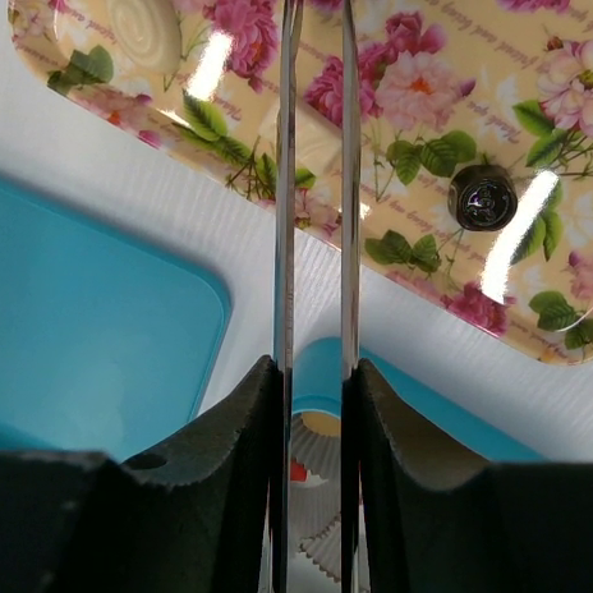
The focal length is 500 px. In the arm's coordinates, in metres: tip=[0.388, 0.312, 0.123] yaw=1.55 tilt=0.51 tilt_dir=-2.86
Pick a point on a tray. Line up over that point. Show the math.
Tray: pixel (588, 99)
Where the gripper would land: (354, 266)
Error right in the picture: about 0.091 m
Error up in the picture: about 0.076 m
Picture right, in the arm's axes = (cos(yaw), sin(yaw)) = (cos(1.55), sin(1.55)) = (0.021, 1.000)
Picture up, in the arm's axes = (-sin(yaw), cos(yaw)) = (-1.000, 0.021)
Move = error right * picture right + error up * picture up = 0.091 * (0.021, 1.000) + 0.076 * (-1.000, 0.021) = (-0.074, 0.093) m
New position = tip + move = (0.388, 0.312) + (-0.074, 0.093) = (0.314, 0.405) m
Length of the move = sqrt((-0.074)^2 + 0.093^2) = 0.119 m
Lined up before moving (within 0.02 m)? 0.119 >= 0.02, so no
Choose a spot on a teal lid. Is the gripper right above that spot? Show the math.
Teal lid: pixel (69, 335)
Where the gripper would land: (354, 266)
Error right in the picture: about -0.166 m
Error up in the picture: about -0.052 m
Picture right, in the arm's axes = (cos(yaw), sin(yaw)) = (cos(1.55), sin(1.55)) = (0.021, 1.000)
Picture up, in the arm's axes = (-sin(yaw), cos(yaw)) = (-1.000, 0.021)
Move = error right * picture right + error up * picture up = -0.166 * (0.021, 1.000) + (-0.052) * (-1.000, 0.021) = (0.049, -0.167) m
New position = tip + move = (0.388, 0.312) + (0.049, -0.167) = (0.437, 0.145) m
Length of the move = sqrt(0.049^2 + (-0.167)^2) = 0.174 m
Lined up (within 0.02 m)? 0.174 >= 0.02, so no
